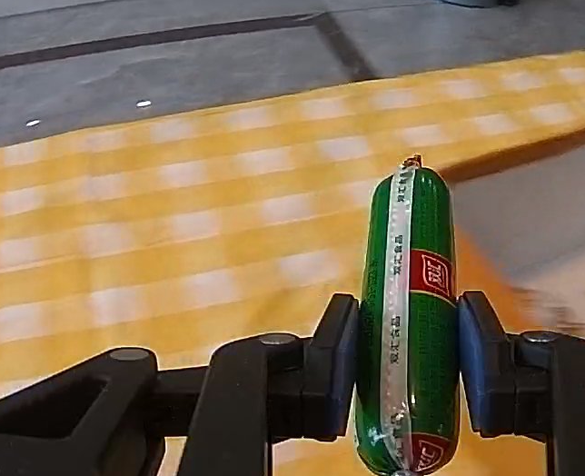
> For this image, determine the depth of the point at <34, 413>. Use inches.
3.4 inches
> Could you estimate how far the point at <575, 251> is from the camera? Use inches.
17.0 inches
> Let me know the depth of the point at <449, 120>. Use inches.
21.2 inches
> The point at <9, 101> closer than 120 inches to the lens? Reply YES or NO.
YES
